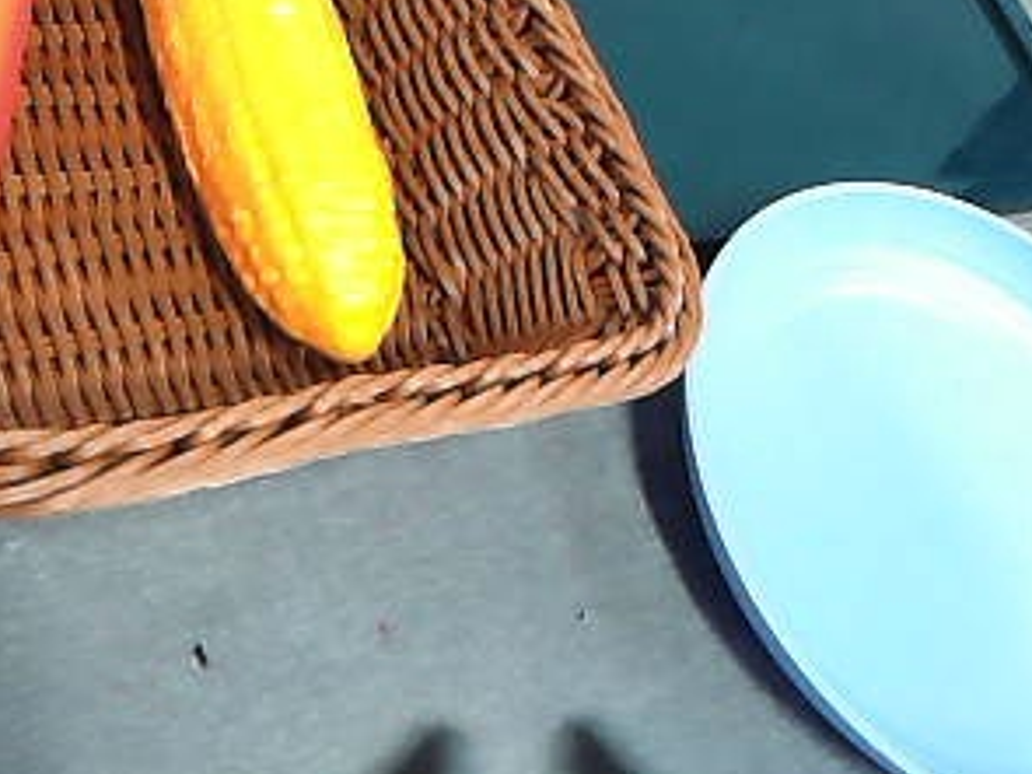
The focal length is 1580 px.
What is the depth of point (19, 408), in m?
0.340
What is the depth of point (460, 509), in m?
0.392
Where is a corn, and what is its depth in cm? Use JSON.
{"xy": [243, 19], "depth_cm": 36.2}
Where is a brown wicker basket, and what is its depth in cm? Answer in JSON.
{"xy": [103, 369], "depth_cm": 35.4}
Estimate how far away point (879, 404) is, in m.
0.473
